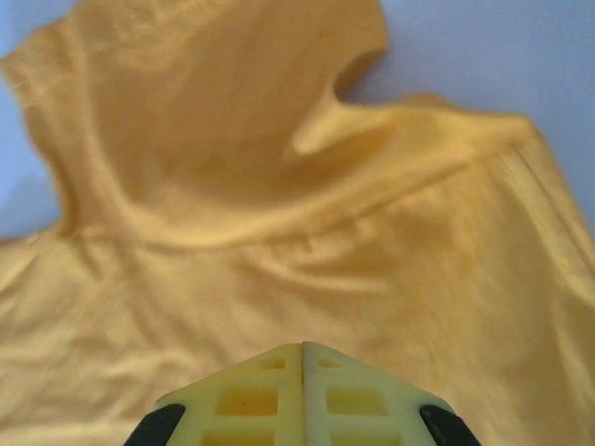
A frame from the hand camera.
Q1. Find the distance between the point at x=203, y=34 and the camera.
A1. 15.6 centimetres

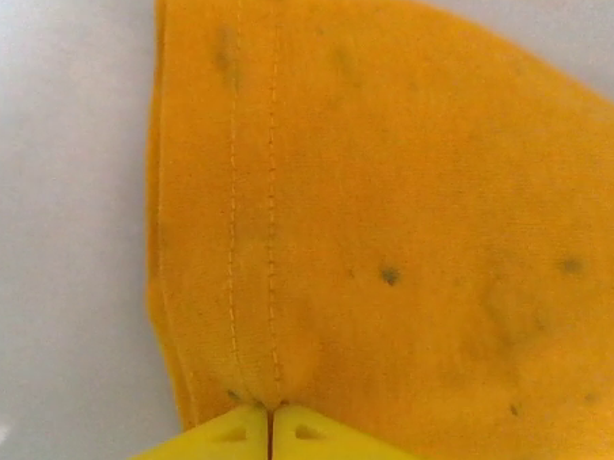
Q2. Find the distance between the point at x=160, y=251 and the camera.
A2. 10.4 centimetres

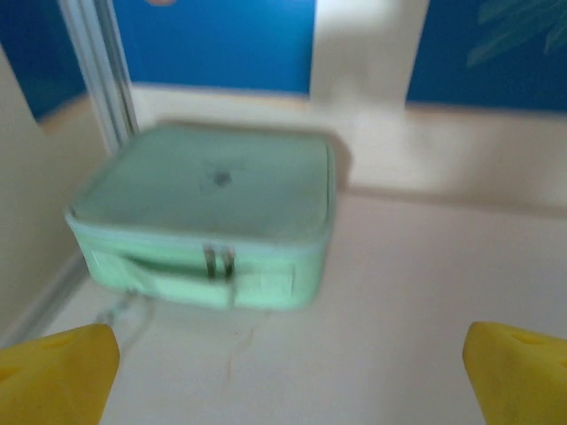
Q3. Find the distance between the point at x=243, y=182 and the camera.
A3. 37.6 centimetres

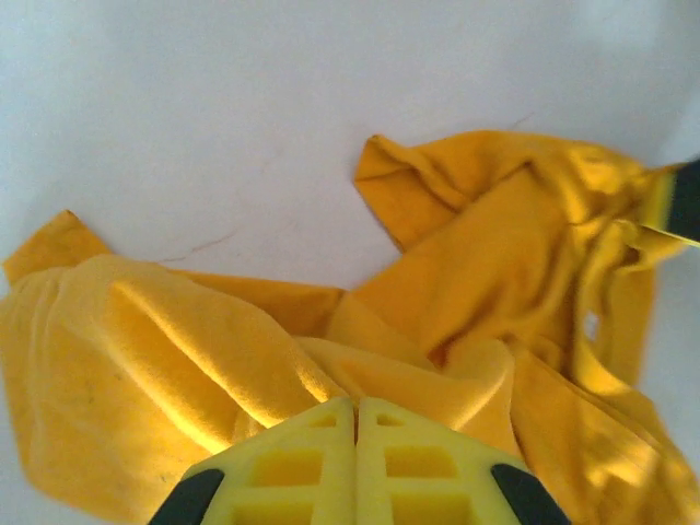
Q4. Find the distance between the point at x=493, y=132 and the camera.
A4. 29.7 centimetres

